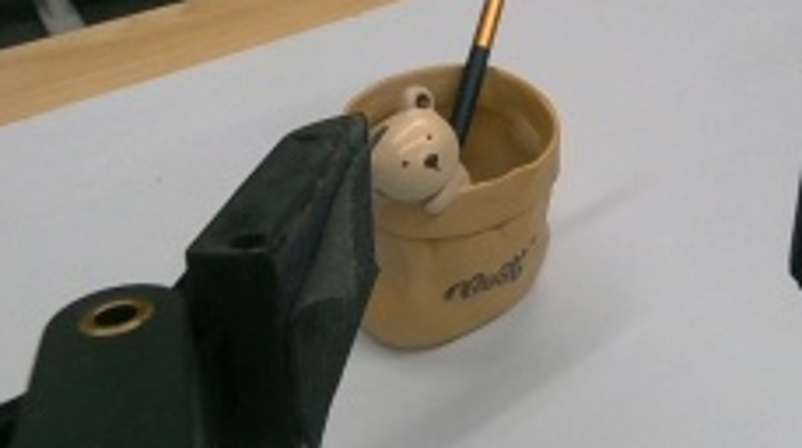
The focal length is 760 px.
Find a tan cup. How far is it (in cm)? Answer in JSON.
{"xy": [460, 225], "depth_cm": 24.2}
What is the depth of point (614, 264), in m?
0.319
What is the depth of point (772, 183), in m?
0.367
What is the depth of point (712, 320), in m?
0.302
